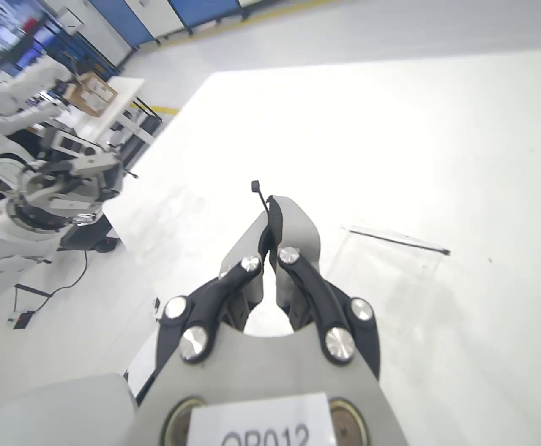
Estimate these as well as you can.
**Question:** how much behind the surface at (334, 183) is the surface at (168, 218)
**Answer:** Approx. 14.1 cm.

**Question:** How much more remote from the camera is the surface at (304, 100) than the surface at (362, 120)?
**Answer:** Approx. 8.4 cm.

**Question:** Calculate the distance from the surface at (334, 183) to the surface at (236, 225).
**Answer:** Approx. 19.0 cm.

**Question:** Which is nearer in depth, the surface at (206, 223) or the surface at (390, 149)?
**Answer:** The surface at (390, 149).

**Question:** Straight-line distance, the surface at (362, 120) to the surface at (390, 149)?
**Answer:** Approx. 7.9 cm.

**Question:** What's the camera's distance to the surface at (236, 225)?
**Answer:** Approx. 35.0 cm.

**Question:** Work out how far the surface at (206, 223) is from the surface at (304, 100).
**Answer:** Approx. 33.4 cm.

